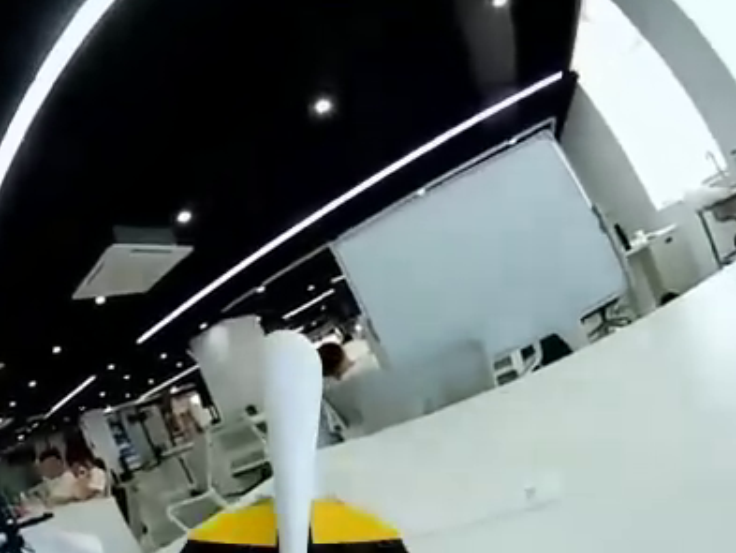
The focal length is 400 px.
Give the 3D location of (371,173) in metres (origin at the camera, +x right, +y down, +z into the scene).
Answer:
(0.068, -1.159, 4.353)

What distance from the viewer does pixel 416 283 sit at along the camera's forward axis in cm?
130.3

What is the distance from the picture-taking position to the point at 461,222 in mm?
1289

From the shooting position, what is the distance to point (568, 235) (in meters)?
1.21

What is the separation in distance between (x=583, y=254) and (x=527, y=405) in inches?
28.85

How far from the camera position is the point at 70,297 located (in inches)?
121.11

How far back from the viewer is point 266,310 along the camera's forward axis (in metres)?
5.54

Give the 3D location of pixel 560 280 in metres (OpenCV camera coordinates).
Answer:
(0.646, -0.005, 1.205)

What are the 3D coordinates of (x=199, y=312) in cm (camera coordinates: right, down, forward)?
(-233.2, 47.1, 511.5)

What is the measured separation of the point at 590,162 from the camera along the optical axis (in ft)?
15.28

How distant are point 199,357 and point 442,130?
13.945 ft

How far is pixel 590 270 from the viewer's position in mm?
1182

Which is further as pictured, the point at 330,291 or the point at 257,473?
the point at 330,291

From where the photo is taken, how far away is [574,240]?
120.2 centimetres

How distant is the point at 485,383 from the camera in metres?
1.02

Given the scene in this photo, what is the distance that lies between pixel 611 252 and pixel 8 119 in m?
2.58

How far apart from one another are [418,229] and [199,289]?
4535mm

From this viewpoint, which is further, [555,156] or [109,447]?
[109,447]

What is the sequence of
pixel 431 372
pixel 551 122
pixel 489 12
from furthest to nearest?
pixel 551 122
pixel 489 12
pixel 431 372

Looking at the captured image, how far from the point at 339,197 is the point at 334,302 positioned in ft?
5.34

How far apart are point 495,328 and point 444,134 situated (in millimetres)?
3383

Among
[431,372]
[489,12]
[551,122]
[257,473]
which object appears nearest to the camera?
[431,372]

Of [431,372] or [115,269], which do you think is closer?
[431,372]
